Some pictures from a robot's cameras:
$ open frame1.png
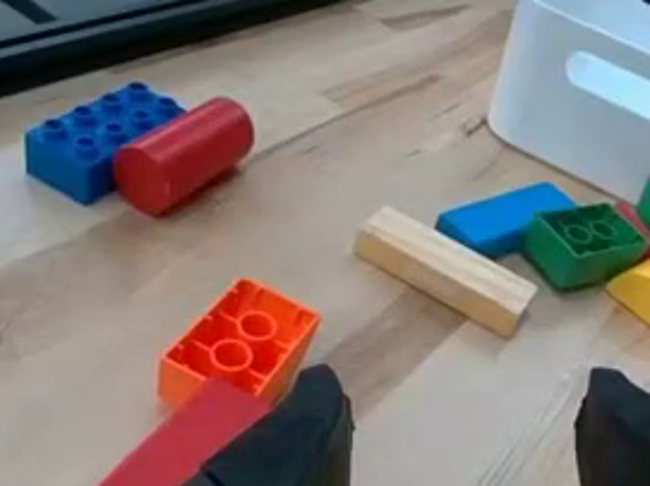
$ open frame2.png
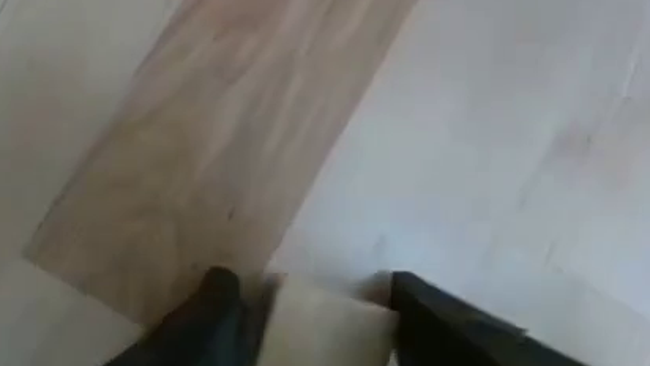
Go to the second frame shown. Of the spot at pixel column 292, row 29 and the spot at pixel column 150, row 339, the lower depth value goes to the spot at pixel column 150, row 339.
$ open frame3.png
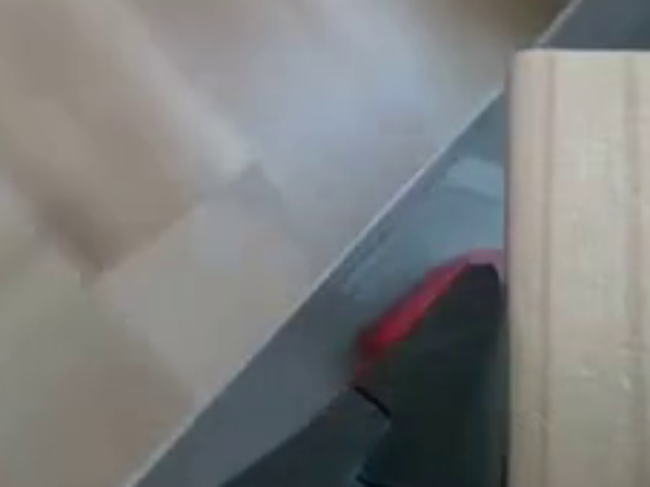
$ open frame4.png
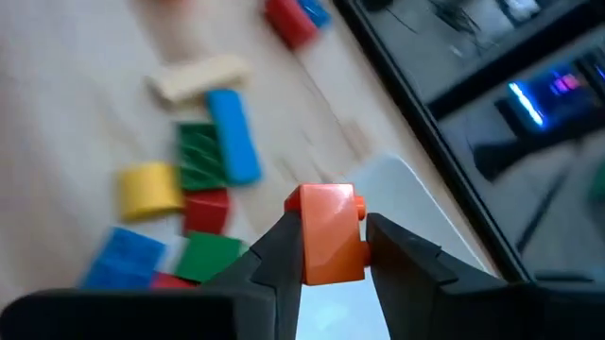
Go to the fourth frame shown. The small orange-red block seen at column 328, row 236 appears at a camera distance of 0.096 metres.
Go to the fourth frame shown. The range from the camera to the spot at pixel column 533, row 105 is 2.131 metres.
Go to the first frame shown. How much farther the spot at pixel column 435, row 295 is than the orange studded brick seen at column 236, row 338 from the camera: 0.062 metres.
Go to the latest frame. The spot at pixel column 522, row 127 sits 2.134 metres from the camera.
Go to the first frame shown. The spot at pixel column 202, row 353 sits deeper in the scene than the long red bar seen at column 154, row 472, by 0.045 metres.
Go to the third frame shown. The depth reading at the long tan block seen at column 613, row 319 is 0.096 metres.
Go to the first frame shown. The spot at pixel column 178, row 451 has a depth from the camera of 0.211 metres.
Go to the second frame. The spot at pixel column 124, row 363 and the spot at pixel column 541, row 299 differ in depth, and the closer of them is the spot at pixel column 124, row 363.
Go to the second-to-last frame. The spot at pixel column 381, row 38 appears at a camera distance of 0.234 metres.
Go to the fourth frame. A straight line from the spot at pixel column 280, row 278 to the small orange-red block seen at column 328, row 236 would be 0.036 metres long.
